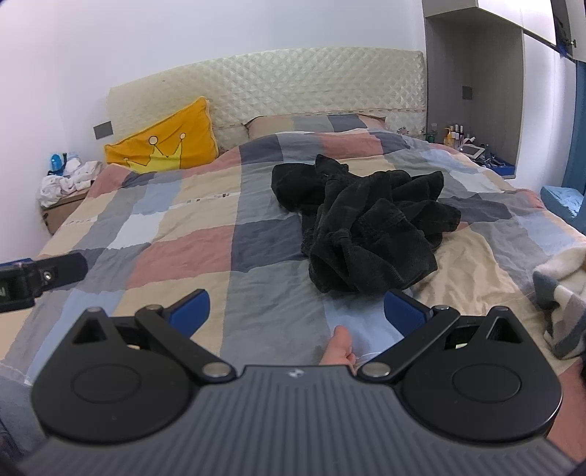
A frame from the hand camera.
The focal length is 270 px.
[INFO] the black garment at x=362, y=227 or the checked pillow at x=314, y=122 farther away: The checked pillow.
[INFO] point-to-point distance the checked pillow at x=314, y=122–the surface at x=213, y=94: 0.54 meters.
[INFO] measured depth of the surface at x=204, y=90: 1.20 meters.
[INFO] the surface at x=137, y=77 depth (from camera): 1.17 meters.
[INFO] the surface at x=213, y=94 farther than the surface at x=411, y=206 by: 0.73 meters.
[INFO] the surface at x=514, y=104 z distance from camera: 1.10 meters.
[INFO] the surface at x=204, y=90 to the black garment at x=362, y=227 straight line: 1.21 meters.
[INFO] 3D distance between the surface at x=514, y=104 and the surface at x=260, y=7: 1.54 meters.
